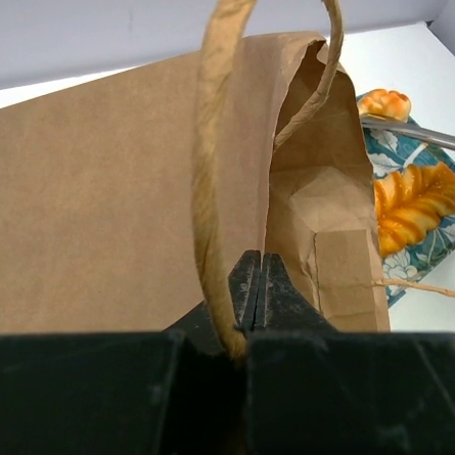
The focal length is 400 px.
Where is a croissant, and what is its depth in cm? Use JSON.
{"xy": [415, 198], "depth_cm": 52.1}
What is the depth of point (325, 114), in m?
0.235
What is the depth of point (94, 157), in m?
0.232
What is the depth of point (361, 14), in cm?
72.2
